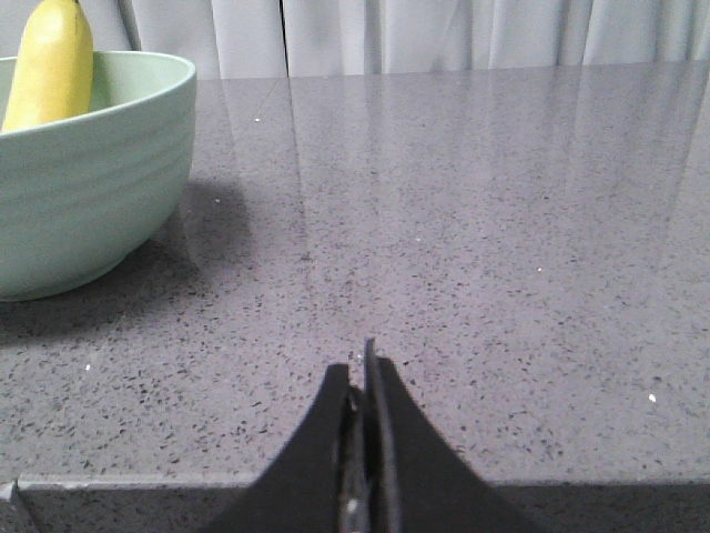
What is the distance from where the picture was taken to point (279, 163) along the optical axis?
0.444m

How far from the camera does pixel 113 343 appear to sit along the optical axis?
9.73 inches

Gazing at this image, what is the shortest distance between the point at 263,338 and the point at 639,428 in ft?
0.499

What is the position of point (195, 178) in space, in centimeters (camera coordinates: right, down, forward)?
(-12.1, -5.8, 42.4)

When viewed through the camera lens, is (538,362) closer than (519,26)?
Yes

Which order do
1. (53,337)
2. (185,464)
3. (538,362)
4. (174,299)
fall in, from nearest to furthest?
(185,464) → (538,362) → (53,337) → (174,299)

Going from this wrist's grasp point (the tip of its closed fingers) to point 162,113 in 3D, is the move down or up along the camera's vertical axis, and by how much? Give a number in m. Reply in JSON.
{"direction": "up", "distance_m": 0.094}

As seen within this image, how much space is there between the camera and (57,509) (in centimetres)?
18.6

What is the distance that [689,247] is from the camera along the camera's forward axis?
30.2cm

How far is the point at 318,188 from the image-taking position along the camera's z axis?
39.6 cm

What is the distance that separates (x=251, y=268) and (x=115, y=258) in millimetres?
68

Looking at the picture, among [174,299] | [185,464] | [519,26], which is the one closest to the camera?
[185,464]

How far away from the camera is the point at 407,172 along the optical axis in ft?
1.362

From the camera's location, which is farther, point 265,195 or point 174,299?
point 265,195

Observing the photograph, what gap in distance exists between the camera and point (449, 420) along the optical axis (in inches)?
7.88

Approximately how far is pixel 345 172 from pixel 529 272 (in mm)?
182

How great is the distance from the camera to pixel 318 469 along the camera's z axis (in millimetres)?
75

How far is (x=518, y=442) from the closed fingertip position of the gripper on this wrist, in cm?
9.8

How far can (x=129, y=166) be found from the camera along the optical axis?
9.36 inches

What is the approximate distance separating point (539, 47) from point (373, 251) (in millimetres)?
535

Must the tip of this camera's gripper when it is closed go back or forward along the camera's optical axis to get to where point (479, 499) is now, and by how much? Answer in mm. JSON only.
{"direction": "back", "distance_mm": 50}

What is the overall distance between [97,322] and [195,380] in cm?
7.2

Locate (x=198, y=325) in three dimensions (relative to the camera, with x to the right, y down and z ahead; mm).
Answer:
(-72, 34, 256)

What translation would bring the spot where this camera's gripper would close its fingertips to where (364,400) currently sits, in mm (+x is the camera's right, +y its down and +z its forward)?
(-1, -6, -20)

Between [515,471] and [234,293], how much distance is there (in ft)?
0.520

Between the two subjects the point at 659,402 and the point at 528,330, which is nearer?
the point at 659,402

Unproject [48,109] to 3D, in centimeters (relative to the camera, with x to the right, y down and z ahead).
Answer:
(-17.4, -8.3, 31.6)
